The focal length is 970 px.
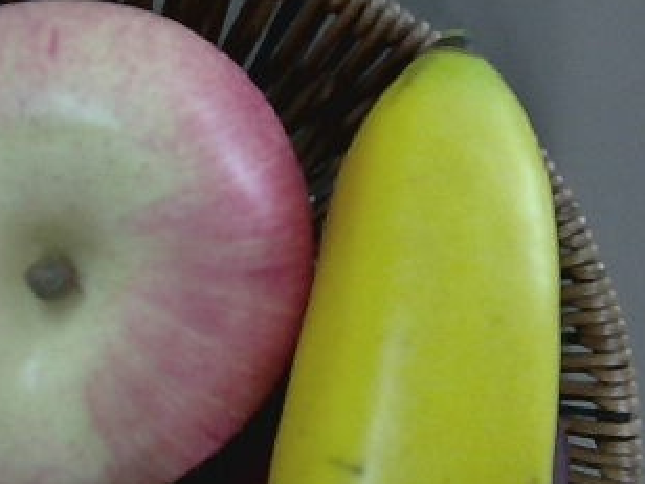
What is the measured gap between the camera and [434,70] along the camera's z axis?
0.467 ft

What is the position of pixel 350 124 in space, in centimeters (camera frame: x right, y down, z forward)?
(0.6, -2.4, 20.1)

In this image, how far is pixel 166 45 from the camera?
14.4cm

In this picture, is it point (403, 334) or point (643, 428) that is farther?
point (643, 428)

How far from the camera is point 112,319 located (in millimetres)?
140

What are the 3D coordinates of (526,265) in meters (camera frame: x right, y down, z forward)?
(0.027, 0.003, 0.129)

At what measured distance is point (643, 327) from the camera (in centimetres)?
25.4

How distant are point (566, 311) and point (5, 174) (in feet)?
0.40

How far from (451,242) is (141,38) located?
0.06 meters

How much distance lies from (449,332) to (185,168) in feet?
0.14

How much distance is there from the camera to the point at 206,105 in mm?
141

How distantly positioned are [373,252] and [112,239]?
0.04 meters

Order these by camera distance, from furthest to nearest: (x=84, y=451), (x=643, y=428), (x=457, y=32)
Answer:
(x=643, y=428) > (x=457, y=32) > (x=84, y=451)

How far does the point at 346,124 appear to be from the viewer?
0.660ft

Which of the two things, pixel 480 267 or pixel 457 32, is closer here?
pixel 480 267

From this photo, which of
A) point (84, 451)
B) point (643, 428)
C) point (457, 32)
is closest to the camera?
point (84, 451)

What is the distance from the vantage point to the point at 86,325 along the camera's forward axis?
0.14 metres

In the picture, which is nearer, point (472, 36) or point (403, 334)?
point (403, 334)

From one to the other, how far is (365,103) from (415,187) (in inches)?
2.62

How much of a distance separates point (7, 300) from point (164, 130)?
3.4 cm

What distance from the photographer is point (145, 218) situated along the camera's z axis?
0.14 m

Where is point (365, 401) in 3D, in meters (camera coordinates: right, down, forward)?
(0.005, 0.020, 0.125)

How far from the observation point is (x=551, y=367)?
0.425 feet
